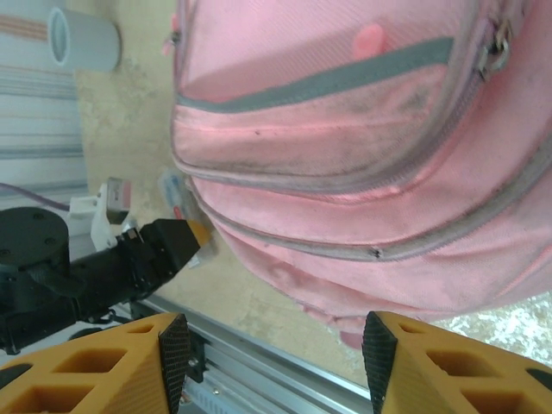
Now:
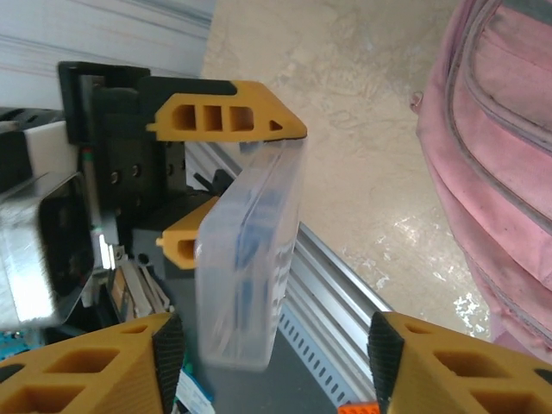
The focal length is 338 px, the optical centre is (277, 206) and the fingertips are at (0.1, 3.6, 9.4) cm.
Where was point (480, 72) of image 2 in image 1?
[177, 147]
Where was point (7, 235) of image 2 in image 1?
out of view
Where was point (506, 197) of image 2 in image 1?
[240, 231]
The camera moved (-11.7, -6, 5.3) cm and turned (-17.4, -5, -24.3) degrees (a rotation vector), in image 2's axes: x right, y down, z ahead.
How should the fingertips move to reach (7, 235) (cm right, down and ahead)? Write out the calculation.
Match in image 1: out of view, so can't triangulate
Depth by eye ≈ 8.9 cm
Right of the camera = (x - centre x) × depth / focal length = (7 - 277) × 8.9 / 338 = -7.1 cm
Down from the camera = (y - centre y) × depth / focal length = (235 - 206) × 8.9 / 338 = 0.8 cm
From the fingertips = (right, down, depth) - fingertips = (-7.1, 0.8, 8.9) - (0.1, 3.6, 9.4) = (-7.2, -2.8, -0.5) cm
Between the fingers? no
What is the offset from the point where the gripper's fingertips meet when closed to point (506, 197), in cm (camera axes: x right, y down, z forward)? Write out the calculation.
Match in image 1: (240, 231)
Lens distortion: small
With the camera's turn undone = (240, 231) rotated by (17.4, 5, 24.3) degrees = (283, 118)
Shift in x = 283 - 506 = -223 px
Pixels from centre = 283 - 277 = 6 px
Depth = (focal length × move right - pixels from centre × move ahead) / shift = (338 × (-11.7) - 6 × 5.3) / (-223) = (-3954.6 - 31.8) / (-223) = -3986.4 / (-223) = 17.9 cm
Right of the camera = (x - centre x) × depth / focal length = (506 - 277) × 17.9 / 338 = 12.1 cm
Down from the camera = (y - centre y) × depth / focal length = (197 - 206) × 17.9 / 338 = -0.5 cm
From the fingertips = (right, down, depth) - fingertips = (12.1, -0.5, 17.9) - (0.1, 3.6, 9.4) = (12.0, -4.1, 8.5) cm
Between the fingers? no
